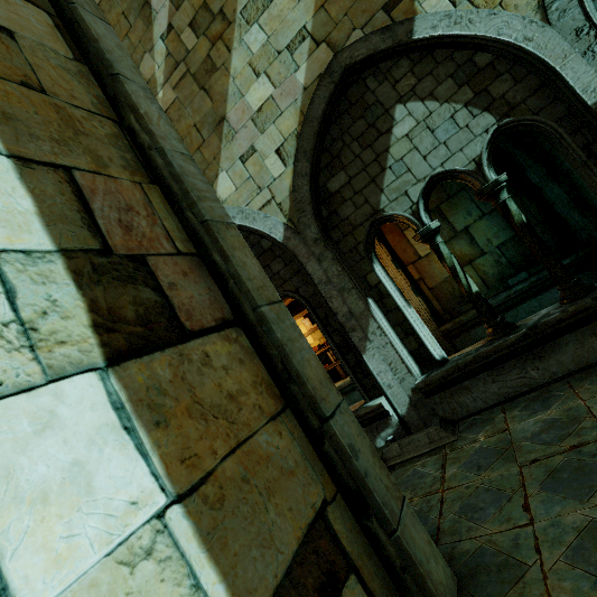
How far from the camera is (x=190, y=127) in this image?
682cm

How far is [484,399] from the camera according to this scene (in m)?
5.15

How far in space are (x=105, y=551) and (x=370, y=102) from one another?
19.7 feet

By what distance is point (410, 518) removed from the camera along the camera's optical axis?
2.78 m

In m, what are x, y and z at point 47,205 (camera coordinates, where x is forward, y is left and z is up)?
(1.90, 1.39, 0.52)

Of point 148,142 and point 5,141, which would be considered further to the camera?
point 148,142

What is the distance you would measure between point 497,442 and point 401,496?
206 cm

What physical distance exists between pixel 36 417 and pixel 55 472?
219 mm

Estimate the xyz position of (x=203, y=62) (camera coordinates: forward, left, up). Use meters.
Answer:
(6.53, 1.80, 4.45)

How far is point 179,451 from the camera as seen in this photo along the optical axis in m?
1.73

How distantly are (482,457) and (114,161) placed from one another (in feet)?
15.5

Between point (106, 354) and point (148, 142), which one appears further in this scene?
point (148, 142)

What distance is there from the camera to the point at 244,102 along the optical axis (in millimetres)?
6283

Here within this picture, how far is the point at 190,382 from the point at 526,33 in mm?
5686

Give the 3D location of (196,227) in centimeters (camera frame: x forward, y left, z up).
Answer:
(275, 80, 56)

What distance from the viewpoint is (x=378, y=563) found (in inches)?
95.7

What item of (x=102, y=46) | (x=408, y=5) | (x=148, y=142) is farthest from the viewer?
(x=408, y=5)

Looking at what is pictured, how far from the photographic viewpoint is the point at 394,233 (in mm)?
9118

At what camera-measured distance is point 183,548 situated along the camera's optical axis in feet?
4.95

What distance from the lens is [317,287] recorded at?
6.06 meters

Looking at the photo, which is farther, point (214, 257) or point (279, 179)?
point (279, 179)

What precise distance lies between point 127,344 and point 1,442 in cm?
68

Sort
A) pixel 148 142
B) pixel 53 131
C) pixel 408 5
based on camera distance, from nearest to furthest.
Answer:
pixel 53 131 < pixel 148 142 < pixel 408 5
